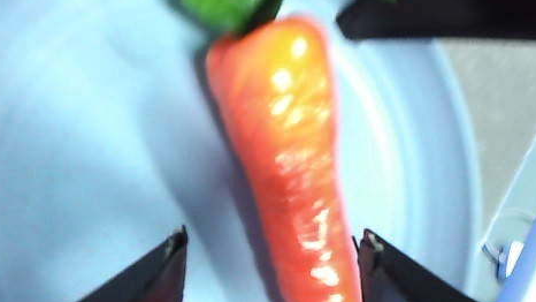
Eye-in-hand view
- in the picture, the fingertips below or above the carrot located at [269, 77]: below
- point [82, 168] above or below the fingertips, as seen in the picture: above
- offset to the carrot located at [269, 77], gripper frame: 2mm to the left, 28mm up, 67mm forward
